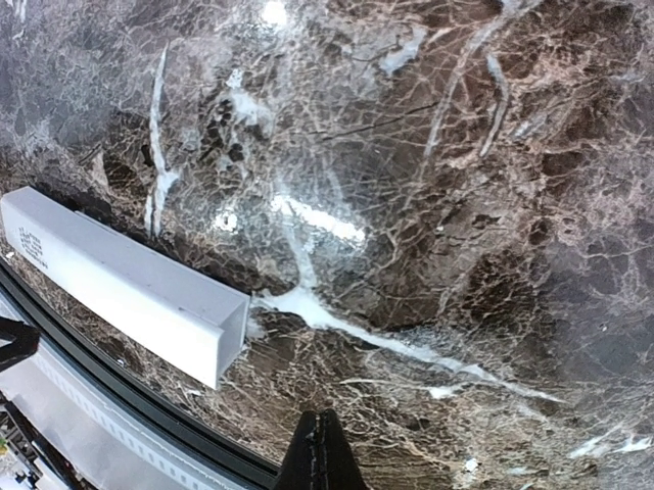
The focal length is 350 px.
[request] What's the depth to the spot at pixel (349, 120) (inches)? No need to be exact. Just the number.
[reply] 3
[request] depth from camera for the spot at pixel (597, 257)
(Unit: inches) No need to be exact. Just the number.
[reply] 3
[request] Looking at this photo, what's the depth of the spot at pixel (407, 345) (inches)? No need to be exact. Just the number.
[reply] 4
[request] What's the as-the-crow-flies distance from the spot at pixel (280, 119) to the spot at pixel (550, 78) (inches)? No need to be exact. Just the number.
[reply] 3
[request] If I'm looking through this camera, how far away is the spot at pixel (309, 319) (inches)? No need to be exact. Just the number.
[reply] 5
